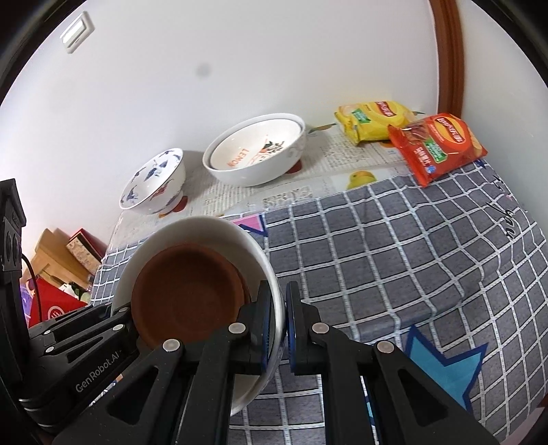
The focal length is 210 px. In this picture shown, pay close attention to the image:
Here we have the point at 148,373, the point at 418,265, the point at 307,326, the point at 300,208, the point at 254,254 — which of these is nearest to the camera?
the point at 148,373

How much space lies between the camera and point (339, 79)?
0.359 m

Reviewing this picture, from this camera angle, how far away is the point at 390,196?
0.881ft

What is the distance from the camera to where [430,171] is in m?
0.241

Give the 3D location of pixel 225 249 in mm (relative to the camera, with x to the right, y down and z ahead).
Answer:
(-34, 11, 134)

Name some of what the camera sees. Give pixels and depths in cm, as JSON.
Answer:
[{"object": "white bowl", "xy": [192, 225], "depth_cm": 13.3}, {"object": "blue-patterned bowl", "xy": [154, 181], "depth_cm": 44.7}, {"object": "yellow snack pack", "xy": [373, 119], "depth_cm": 32.5}, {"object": "brown clay dish", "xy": [185, 297], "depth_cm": 12.2}]

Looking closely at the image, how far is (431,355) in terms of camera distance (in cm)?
14.5

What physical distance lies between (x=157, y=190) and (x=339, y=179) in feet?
1.022

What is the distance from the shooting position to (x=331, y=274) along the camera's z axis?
0.780 ft

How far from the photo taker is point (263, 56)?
31.2cm

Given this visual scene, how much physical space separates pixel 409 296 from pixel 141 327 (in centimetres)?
24.2

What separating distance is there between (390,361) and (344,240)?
8.15 inches

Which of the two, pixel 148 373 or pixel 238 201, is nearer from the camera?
pixel 148 373

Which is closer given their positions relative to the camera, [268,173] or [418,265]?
[418,265]

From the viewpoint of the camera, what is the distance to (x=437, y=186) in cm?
26.1

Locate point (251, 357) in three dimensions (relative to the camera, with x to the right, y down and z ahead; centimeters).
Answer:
(-1.0, 4.5, 6.7)

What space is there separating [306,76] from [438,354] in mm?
513

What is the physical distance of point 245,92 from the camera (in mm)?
369
